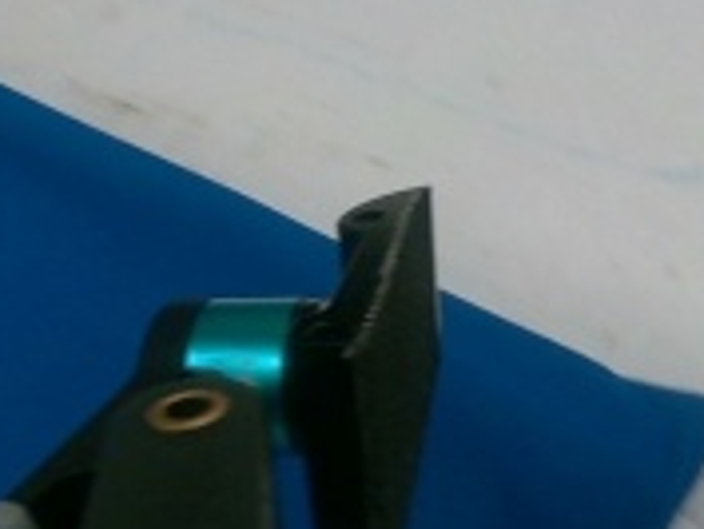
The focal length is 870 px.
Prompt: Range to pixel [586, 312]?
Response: About 18.0 cm.

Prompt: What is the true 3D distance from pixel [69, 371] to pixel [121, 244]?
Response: About 3.4 cm.

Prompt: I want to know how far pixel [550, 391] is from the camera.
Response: About 16.1 cm.

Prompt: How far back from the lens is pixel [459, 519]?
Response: About 15.2 cm.

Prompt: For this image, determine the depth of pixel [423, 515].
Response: About 15.5 cm.

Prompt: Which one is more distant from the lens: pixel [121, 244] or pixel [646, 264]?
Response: Pixel [121, 244].

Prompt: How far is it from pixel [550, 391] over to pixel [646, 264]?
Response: About 4.2 cm.

